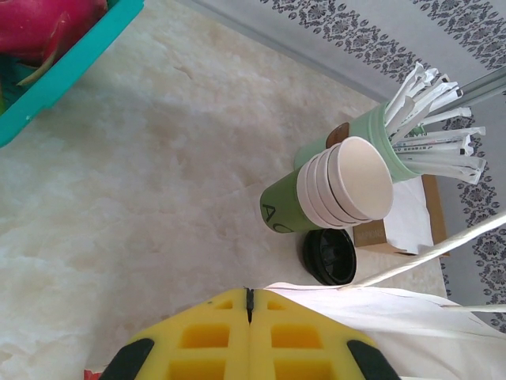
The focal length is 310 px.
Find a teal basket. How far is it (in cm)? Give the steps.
Pixel: (39, 96)
Opposite edges: (59, 61), (77, 79)
Span in pixels = √((77 - 59)² + (79 - 61)²) = 25 px
Actual span ≈ 1.7 cm
Distance = focal length × actual span / span in pixels = 310 × 1.7 / 25 = 21.1 cm
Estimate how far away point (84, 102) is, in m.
0.33
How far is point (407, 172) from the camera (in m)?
0.37
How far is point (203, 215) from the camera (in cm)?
37.5
